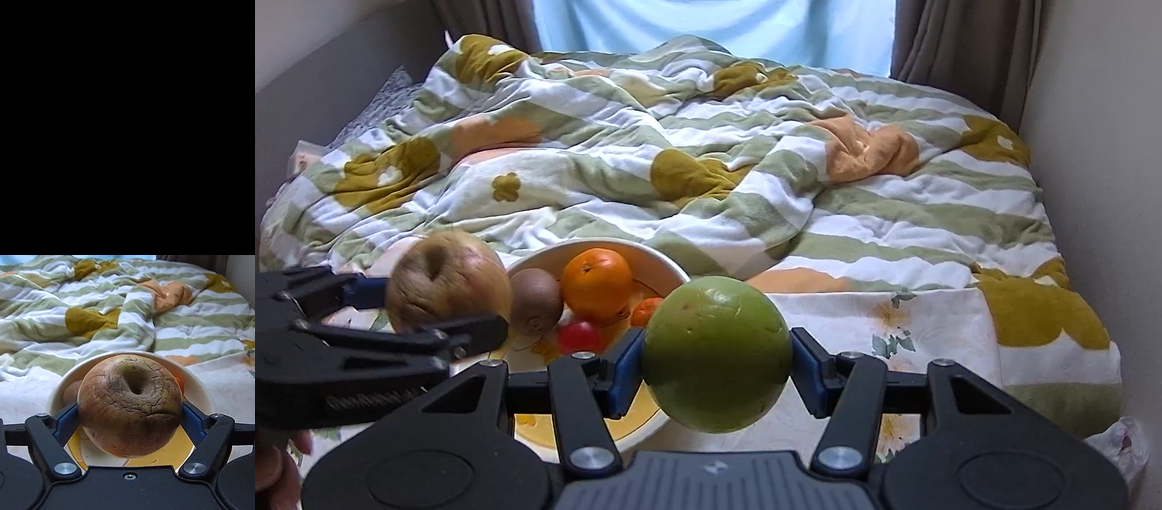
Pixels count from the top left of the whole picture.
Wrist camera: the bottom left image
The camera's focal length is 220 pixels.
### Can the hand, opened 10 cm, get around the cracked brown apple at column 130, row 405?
Yes.

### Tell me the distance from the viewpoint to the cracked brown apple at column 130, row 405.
Approx. 10.6 cm.

